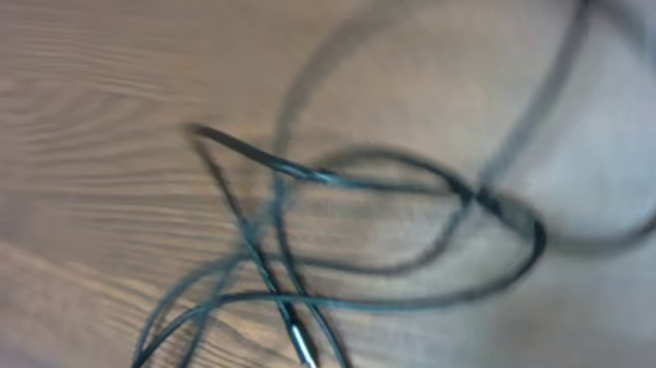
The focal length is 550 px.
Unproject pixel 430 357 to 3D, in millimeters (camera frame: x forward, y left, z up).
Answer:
(284, -55, -92)

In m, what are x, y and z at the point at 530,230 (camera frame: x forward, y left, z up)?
(0.272, -0.103, -0.024)

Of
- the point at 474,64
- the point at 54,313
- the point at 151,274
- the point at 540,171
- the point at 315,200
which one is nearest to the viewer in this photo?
the point at 540,171

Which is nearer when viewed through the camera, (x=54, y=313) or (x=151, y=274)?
(x=151, y=274)

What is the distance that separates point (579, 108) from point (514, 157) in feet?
0.130

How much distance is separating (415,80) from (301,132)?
7.4cm

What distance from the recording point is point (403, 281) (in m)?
0.295

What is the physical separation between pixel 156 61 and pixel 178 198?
97 mm

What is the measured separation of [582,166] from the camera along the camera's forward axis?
26.5 centimetres

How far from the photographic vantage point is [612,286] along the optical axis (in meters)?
0.253

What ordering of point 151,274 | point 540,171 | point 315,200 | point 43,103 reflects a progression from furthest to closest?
point 43,103 > point 151,274 > point 315,200 > point 540,171

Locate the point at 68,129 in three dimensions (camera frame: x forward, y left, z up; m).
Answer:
(0.410, 0.185, 0.039)

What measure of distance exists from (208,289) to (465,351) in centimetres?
16.2

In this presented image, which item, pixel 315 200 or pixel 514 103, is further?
pixel 315 200

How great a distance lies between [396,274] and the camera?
11.70 inches

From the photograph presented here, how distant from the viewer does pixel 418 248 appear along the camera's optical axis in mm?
294

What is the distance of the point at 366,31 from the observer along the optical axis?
324 mm

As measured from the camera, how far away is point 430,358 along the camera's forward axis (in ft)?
0.931

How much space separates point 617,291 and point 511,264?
0.051 metres

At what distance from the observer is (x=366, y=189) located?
0.311 metres

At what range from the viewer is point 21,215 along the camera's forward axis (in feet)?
1.375

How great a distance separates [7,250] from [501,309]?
35.8 cm
